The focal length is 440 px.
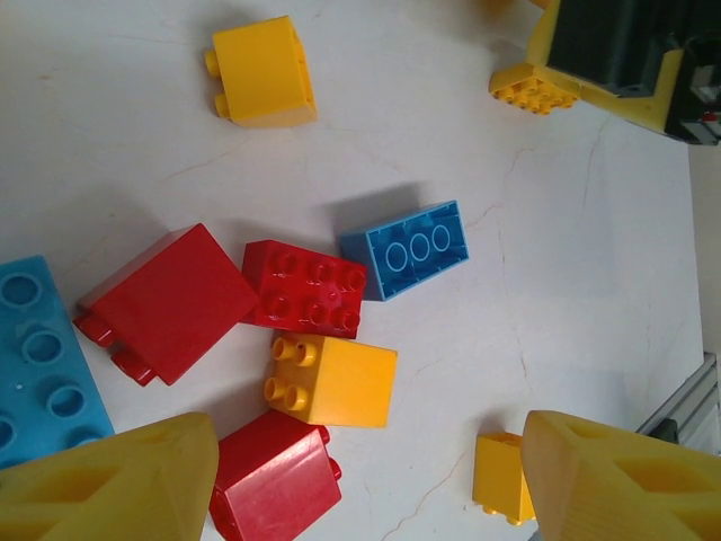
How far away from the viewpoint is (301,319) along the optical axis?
0.552 ft

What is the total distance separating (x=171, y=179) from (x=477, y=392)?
20.7 cm

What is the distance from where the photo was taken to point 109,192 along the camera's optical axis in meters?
0.146

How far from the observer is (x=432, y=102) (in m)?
0.250

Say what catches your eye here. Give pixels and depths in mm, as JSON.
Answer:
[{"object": "loose legos", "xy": [332, 381], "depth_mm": 163}]

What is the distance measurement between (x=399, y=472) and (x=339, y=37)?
0.217 m

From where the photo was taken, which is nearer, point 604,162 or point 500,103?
point 500,103

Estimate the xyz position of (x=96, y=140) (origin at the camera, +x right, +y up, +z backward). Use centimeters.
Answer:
(-8.7, 4.2, -14.4)

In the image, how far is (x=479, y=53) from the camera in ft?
0.921

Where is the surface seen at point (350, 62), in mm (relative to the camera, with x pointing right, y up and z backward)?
(-5, 100, -214)

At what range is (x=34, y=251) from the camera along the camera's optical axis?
0.435 feet

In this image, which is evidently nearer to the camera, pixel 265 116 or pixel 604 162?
pixel 265 116

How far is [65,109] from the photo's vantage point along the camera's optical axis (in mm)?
139

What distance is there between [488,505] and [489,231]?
16.4 cm

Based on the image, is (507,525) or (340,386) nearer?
(340,386)

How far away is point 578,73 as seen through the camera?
0.209m

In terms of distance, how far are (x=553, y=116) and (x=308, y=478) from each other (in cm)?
31.4

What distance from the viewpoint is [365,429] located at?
21.3cm
